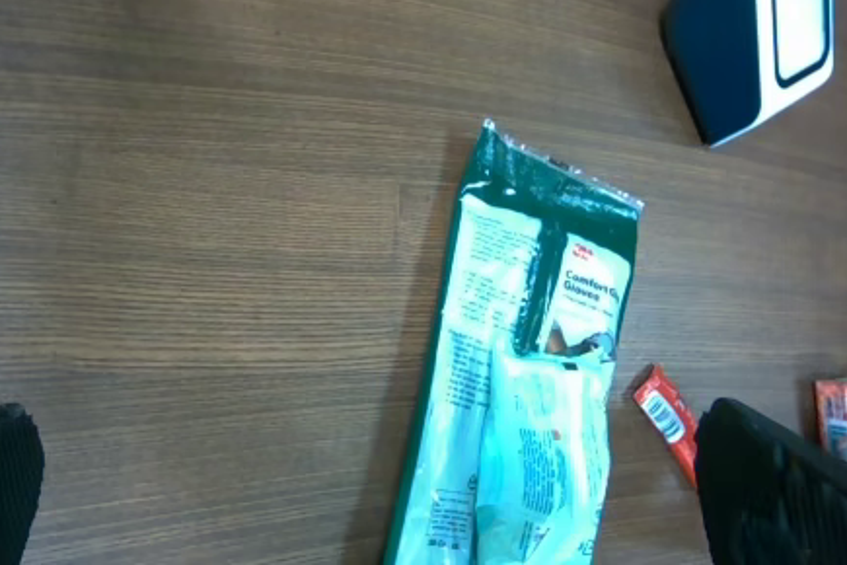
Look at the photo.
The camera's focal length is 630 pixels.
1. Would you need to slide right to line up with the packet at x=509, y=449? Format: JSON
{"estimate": true}
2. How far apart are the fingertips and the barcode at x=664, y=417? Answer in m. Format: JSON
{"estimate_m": 0.37}
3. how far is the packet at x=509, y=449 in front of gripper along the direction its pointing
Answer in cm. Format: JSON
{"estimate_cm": 16}
